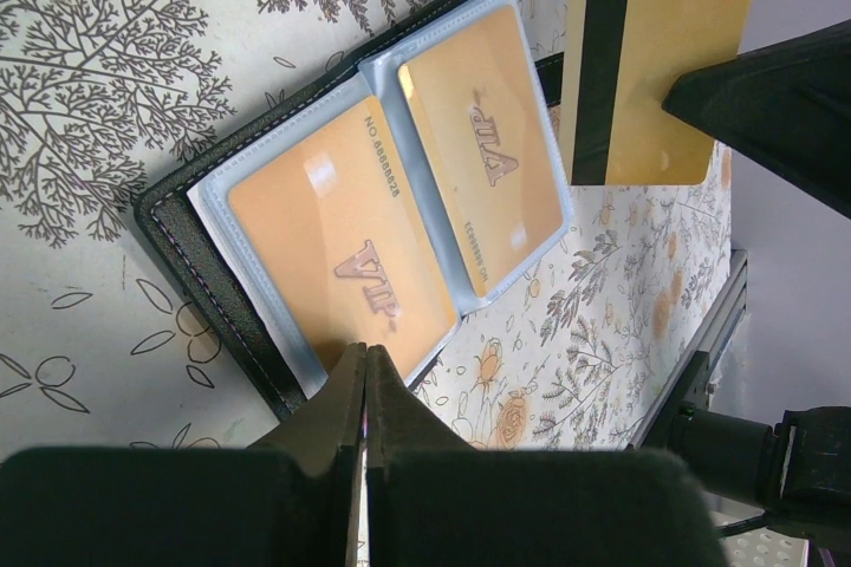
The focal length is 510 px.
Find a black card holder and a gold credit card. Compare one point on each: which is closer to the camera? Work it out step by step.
Black card holder: at (168, 221), depth: about 10.9 cm
Gold credit card: at (467, 79), depth: about 16.3 cm
Compare the depths: 10.9 < 16.3
Closer: black card holder
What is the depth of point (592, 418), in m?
0.309
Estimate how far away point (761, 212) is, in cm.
57.1
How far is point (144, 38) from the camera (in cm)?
11.0
